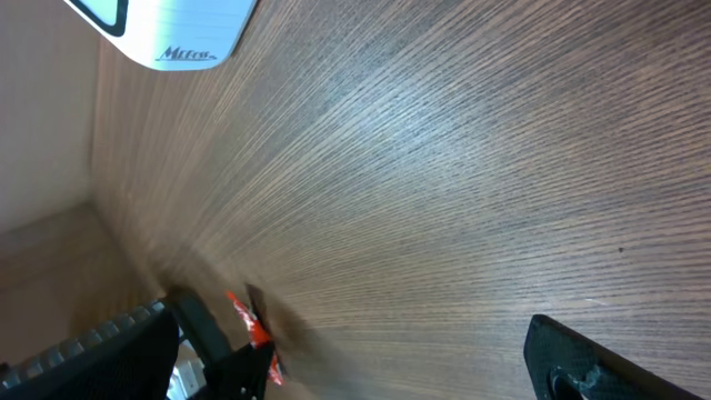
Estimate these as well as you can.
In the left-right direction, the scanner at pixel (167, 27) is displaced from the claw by 102 mm left.
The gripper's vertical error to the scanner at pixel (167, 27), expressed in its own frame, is 75 mm up.
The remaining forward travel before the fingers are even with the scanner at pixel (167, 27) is 144 mm.
